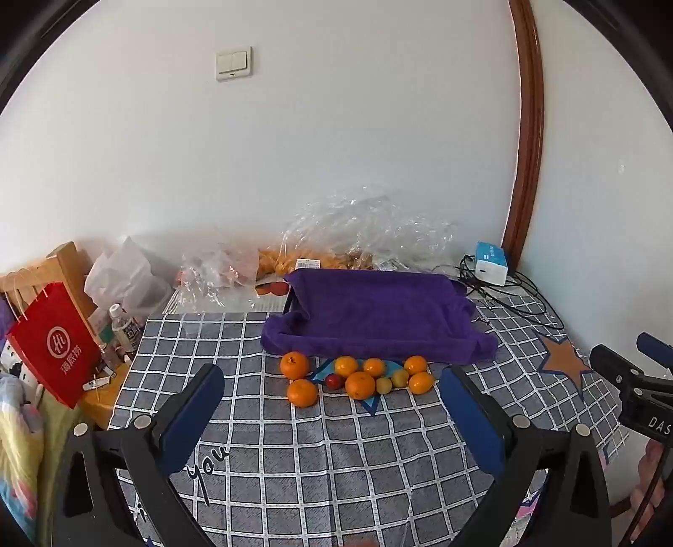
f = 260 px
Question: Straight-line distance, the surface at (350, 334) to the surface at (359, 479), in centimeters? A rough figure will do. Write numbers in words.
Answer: Twenty-five centimetres

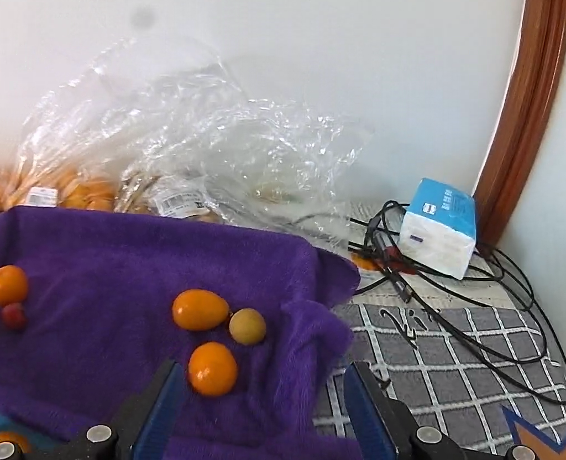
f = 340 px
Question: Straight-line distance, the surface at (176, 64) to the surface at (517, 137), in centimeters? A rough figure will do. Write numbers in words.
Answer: Forty-nine centimetres

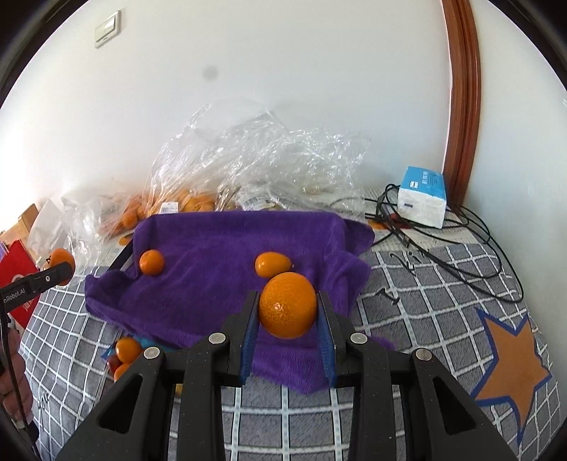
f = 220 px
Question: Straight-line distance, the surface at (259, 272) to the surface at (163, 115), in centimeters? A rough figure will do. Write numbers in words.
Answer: Forty centimetres

